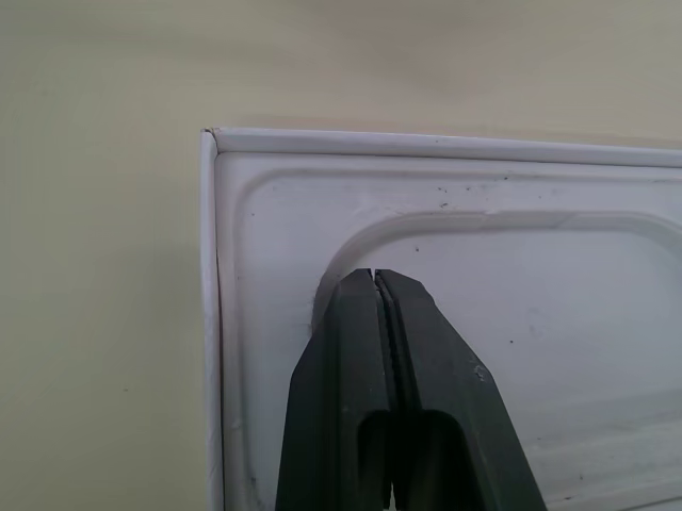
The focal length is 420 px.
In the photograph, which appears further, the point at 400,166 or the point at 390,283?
the point at 400,166

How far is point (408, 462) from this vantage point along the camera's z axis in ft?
0.204

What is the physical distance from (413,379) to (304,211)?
0.056m

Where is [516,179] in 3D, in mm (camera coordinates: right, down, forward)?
(52, -22, 121)

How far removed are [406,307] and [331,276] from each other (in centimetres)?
3.3

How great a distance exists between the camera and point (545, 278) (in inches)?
4.67

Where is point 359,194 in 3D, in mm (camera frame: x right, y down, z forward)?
(6, -16, 111)

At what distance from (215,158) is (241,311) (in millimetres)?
38

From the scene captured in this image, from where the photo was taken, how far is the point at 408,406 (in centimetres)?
6.0

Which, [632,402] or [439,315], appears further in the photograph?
[632,402]

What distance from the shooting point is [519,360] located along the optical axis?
109 mm

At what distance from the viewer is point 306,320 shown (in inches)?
3.87

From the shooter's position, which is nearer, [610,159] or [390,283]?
[390,283]

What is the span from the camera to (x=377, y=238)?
0.364 feet

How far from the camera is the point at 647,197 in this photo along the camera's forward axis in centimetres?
13.1

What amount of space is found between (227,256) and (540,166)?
0.093 m

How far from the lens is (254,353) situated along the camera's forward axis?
0.089 meters

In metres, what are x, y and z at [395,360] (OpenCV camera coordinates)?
(0.010, 0.017, 0.067)

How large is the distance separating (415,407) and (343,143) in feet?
0.234

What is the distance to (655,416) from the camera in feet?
0.351

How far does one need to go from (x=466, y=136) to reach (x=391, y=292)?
0.070 metres
